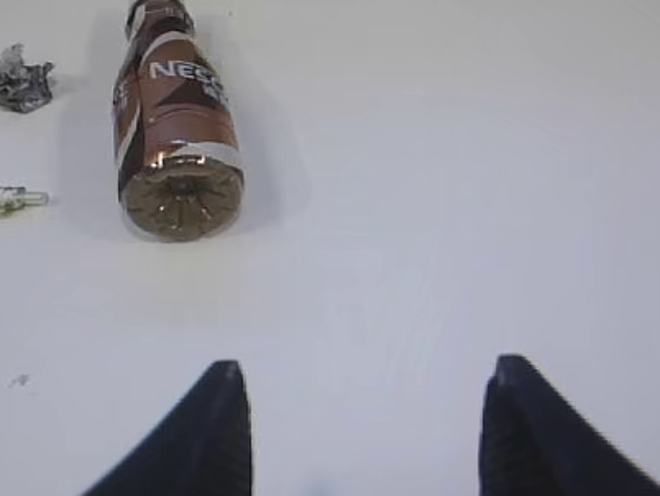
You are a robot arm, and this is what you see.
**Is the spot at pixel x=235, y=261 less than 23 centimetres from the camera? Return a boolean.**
false

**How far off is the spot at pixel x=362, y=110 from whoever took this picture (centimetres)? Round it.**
about 46 centimetres

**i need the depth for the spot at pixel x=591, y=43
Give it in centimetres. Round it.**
about 50 centimetres

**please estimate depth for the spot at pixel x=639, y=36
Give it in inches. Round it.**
about 20 inches

